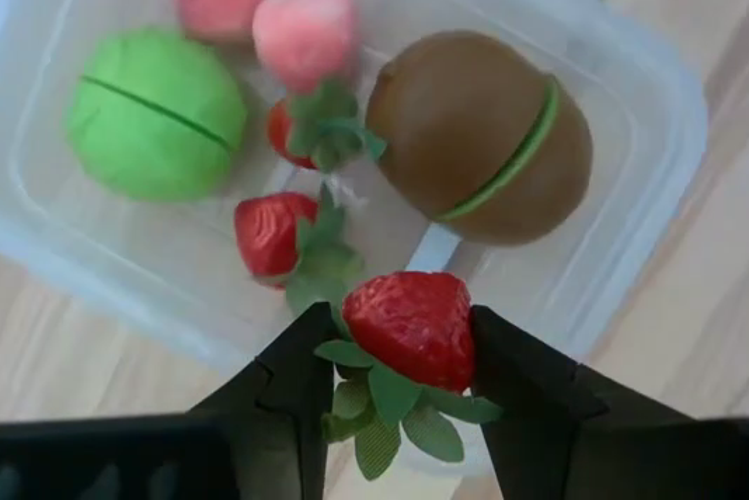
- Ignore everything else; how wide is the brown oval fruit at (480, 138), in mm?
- 62 millimetres.
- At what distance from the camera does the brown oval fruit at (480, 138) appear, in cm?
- 11.1 centimetres.
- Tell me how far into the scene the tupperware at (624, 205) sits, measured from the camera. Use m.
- 0.159 metres.
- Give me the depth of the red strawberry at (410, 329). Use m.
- 0.090 metres.
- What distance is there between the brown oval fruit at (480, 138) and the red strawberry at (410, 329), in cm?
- 5.2 centimetres.
